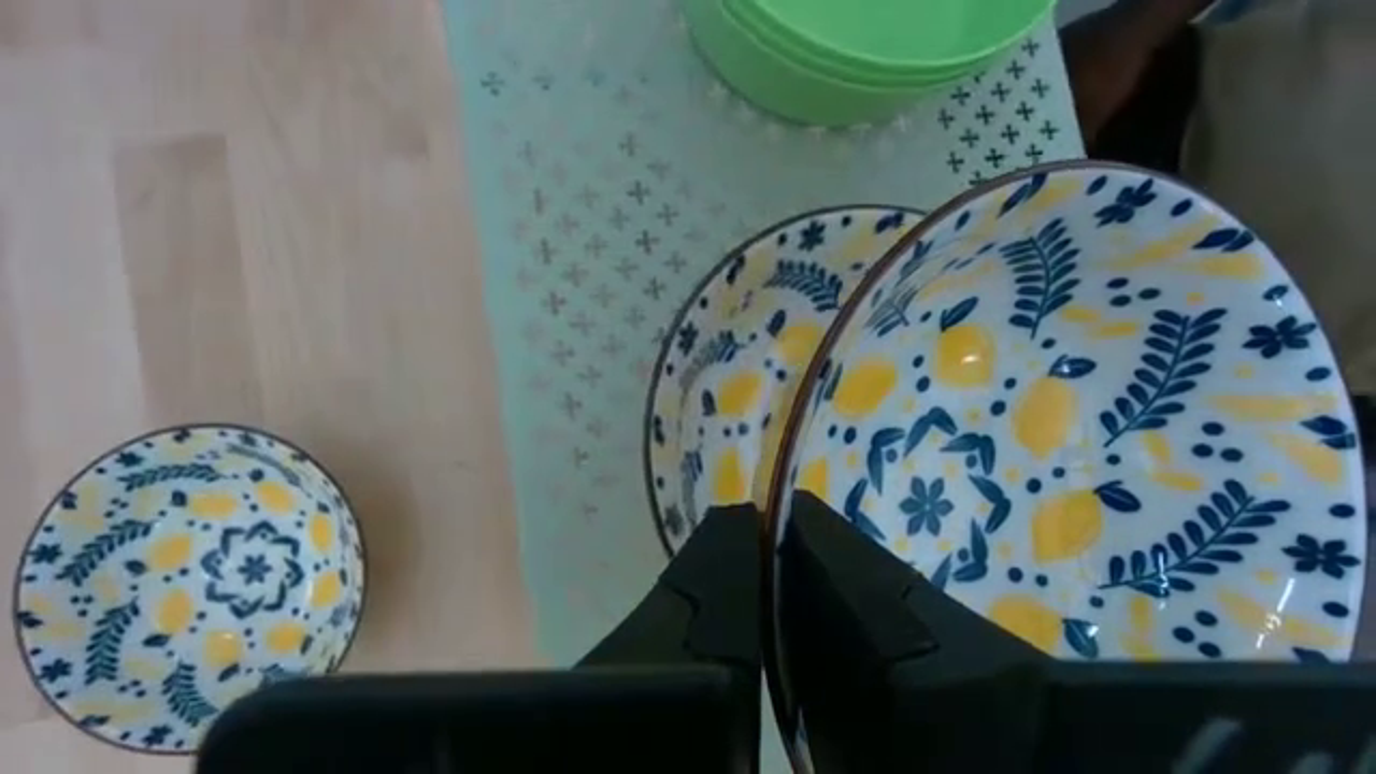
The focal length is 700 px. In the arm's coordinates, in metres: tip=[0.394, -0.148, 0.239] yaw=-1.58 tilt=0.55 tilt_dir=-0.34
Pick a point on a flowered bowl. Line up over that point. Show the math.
Flowered bowl: pixel (1076, 409)
Going straight down, the gripper lands at: (656, 515)
Offset right in the image ≈ 0.076 m
Offset up in the image ≈ 0.022 m
Image right, in the arm's axes = (cos(yaw), sin(yaw)) = (cos(-1.58), sin(-1.58)) = (-0.009, -1.000)
Image up, in the arm's axes = (-sin(yaw), cos(yaw)) = (1.000, -0.009)
Move = offset right × image right + offset up × image up = 0.076 × (-0.009, -1.000) + 0.022 × (1.000, -0.009) = (0.021, -0.076) m
New position = tip + move = (0.394, -0.148) + (0.021, -0.076) = (0.415, -0.224) m
Distance to move = √(0.021² + (-0.076)²) = 0.079 m
Lined up to begin with (within 0.02 m)? 0.079 ≥ 0.02, so no
